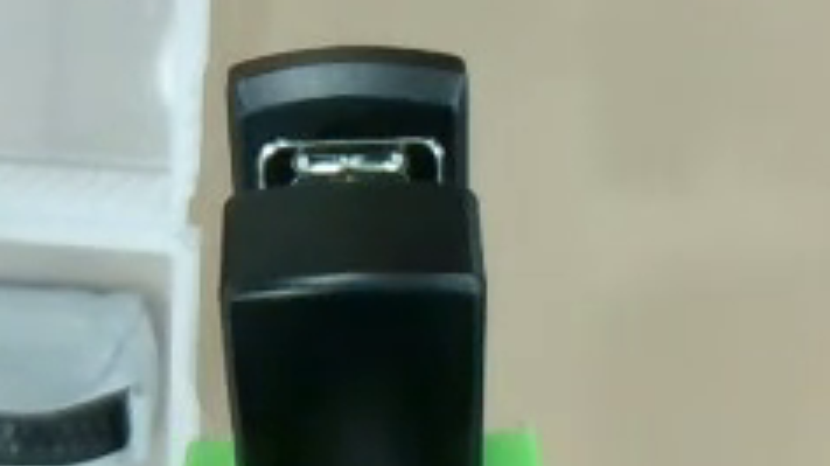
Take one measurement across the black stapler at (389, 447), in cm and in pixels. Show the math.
Real size ≈ 2.4 cm
Endpoints: (236, 451), (481, 445)
Size in pixels = √((481 − 236)² + (451 − 445)²) = 245 px
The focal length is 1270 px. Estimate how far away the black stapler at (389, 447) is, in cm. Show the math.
Depth = focal length × real size ÷ size in pixels = 1270 × 2.4 ÷ 245 = 12.4 cm
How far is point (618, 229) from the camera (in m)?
0.56
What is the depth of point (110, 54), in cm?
56.4
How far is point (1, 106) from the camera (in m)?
0.57
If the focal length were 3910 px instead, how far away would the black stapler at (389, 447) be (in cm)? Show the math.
Depth = focal length × real size ÷ size in pixels = 3910 × 2.4 ÷ 245 = 38.3 cm
